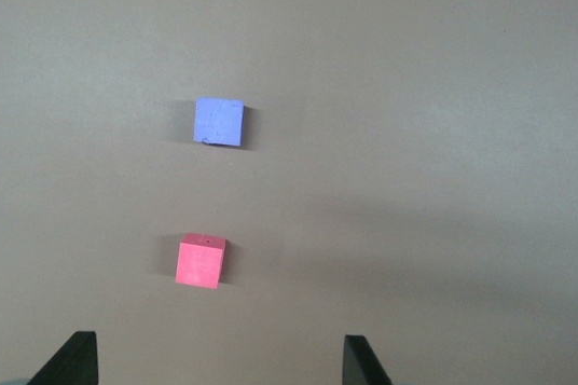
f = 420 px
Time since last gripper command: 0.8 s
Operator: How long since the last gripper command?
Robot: 0.8 s
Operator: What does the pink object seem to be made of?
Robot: Painted wood, it seems
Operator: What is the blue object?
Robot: A small cube-shaped block
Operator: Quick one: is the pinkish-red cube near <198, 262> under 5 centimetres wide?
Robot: No
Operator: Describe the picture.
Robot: Two small colored blocks, one blue and one pink, sit apart on a plain grey surface, with dark gripper fingertips at the bottom edge.
